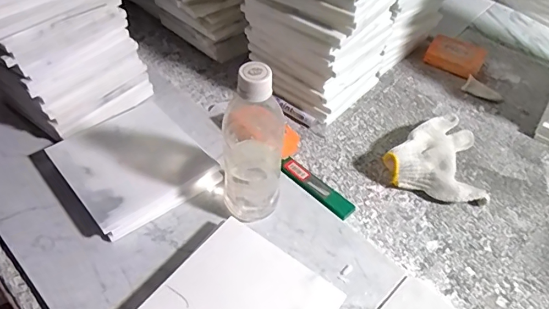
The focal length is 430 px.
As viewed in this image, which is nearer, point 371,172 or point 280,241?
point 280,241

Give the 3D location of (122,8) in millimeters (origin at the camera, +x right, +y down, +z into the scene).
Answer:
(-197, -190, 565)

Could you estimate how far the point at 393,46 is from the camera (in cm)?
72.5

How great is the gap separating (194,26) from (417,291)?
0.501 m

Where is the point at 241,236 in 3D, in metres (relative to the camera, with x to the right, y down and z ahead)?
(-0.036, 0.089, 0.473)

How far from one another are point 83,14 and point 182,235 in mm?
285

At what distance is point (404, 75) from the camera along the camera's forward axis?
2.484 ft

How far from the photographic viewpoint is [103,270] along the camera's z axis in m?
0.471

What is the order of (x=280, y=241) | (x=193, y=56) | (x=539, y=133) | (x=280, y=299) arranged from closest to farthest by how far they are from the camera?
(x=280, y=299)
(x=280, y=241)
(x=539, y=133)
(x=193, y=56)

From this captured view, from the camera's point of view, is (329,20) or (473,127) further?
(473,127)

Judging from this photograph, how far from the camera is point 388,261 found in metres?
0.498

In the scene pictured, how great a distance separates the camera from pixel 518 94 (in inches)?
29.10

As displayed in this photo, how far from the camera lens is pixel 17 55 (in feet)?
1.556

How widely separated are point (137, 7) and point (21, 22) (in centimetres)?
44.2

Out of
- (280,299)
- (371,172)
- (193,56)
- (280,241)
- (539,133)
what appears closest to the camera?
(280,299)

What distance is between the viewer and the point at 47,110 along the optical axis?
1.789 ft

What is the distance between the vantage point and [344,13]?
1.669 feet

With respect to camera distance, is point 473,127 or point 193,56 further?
point 193,56

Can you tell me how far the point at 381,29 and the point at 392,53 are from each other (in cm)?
12.3

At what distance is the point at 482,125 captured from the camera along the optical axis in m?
0.684

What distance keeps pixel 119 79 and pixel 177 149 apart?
0.149 meters

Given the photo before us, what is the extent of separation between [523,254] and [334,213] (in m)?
0.234

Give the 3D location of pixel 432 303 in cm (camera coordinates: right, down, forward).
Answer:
(16.8, 15.9, 46.4)
